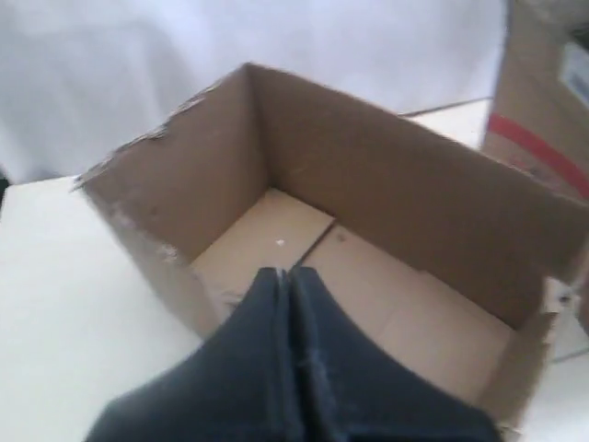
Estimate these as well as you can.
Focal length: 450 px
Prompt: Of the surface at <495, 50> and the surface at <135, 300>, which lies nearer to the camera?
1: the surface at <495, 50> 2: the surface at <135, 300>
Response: 2

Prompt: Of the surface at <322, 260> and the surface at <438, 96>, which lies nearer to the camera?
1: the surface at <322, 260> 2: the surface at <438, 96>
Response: 1

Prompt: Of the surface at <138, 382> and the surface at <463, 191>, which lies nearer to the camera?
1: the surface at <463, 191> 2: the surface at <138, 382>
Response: 1

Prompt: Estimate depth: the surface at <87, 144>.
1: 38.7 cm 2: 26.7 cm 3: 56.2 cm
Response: 3

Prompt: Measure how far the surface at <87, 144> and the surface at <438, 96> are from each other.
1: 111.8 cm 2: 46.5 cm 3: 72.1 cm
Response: 2

